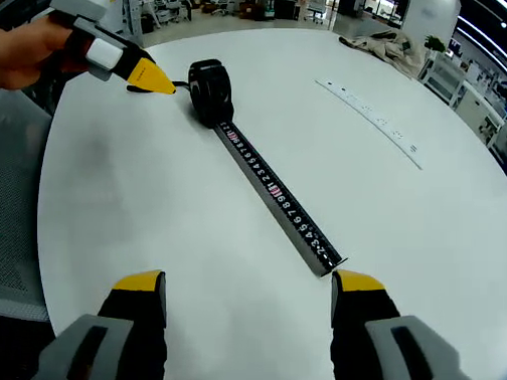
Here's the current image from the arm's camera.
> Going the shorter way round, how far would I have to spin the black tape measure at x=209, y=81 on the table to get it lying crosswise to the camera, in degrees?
56
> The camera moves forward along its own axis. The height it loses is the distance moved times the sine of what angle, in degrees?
56
